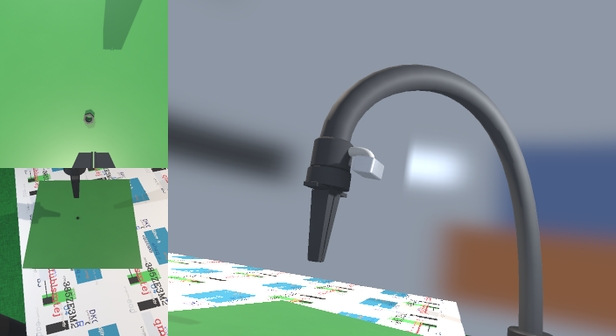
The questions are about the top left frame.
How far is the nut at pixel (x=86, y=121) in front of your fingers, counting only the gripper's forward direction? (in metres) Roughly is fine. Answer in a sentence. The along-axis distance from the fingertips to the nut at pixel (x=86, y=121) works out to 0.10 m.
